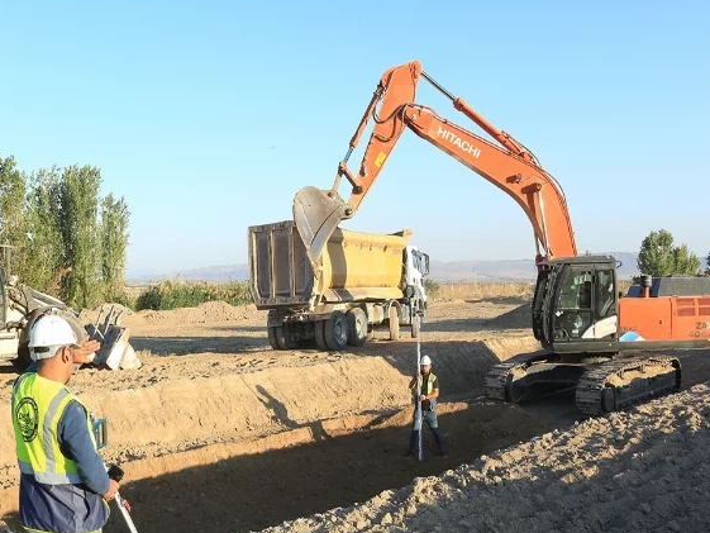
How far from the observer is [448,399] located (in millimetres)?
14201

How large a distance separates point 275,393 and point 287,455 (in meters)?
2.41

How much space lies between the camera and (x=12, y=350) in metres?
11.6

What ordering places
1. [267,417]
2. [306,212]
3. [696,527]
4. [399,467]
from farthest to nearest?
[306,212] → [267,417] → [399,467] → [696,527]

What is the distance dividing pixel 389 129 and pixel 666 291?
19.4 feet

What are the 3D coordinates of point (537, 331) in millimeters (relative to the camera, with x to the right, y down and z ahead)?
(3134, 1115, 12677)

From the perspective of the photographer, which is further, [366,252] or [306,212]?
[366,252]

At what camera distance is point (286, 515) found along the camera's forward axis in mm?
8648

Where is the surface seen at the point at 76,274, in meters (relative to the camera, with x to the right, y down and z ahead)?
(-10.71, 0.29, 27.65)

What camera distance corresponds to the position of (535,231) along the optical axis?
13.8 m

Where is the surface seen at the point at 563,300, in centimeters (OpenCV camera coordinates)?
(348, 57, 1229)

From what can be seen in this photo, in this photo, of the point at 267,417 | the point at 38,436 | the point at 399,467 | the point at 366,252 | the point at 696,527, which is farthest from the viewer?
the point at 366,252

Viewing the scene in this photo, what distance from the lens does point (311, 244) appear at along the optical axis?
14347 millimetres

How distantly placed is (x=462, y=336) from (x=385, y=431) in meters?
9.20

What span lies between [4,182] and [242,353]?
12.0 m

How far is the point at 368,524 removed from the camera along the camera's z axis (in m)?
5.77

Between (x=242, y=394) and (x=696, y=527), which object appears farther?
(x=242, y=394)

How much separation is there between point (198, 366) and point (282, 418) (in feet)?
7.39

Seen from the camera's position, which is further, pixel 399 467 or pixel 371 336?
pixel 371 336

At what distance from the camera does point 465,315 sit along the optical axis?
31.8m

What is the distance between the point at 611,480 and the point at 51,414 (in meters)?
5.03

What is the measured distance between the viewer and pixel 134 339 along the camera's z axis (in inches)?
820

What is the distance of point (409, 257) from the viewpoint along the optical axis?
19486 millimetres
